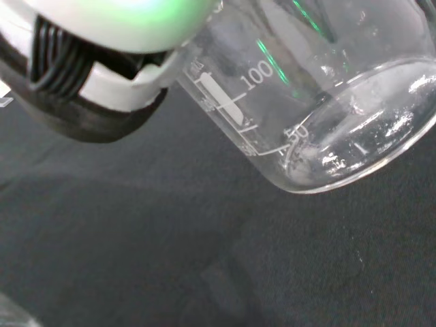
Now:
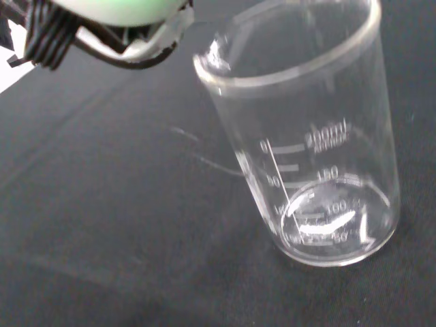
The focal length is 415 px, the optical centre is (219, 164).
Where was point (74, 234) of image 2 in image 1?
[161, 162]
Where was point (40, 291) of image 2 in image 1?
[139, 206]
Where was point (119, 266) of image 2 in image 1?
[209, 184]
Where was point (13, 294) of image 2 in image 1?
[114, 209]
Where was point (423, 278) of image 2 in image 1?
out of view
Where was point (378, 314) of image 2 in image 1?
out of view
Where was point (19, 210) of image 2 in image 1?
[104, 146]
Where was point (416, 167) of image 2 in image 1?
out of view
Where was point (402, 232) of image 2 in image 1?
out of view
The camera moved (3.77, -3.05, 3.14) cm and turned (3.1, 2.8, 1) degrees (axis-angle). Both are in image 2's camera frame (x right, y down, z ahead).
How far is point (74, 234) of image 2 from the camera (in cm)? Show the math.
Match in image 1: (161, 162)
Lens distortion: small
With the camera's turn undone = (161, 162) rotated by (-3.1, -2.8, -1) degrees = (140, 186)
Shift in x = 140 - 74 = 66 px
Pixels from centre = 140 - 219 = -79 px
Depth = (focal length * move right - pixels from centre * move ahead) / shift = (415 * 3.77 - (-79) * 3.14) / 66 = (1564.55 - (-248.06)) / 66 = 1812.61 / 66 = 27.5 cm
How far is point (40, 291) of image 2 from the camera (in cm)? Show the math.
Match in image 1: (139, 206)
Lens distortion: small
With the camera's turn undone = (139, 206) rotated by (-3.1, -2.8, -1) degrees = (118, 231)
Shift in x = 118 - 40 = 78 px
Pixels from centre = 118 - 219 = -101 px
Depth = (focal length * move right - pixels from centre * move ahead) / shift = (415 * 3.77 - (-101) * 3.14) / 78 = (1564.55 - (-317.14)) / 78 = 1881.69 / 78 = 24.1 cm
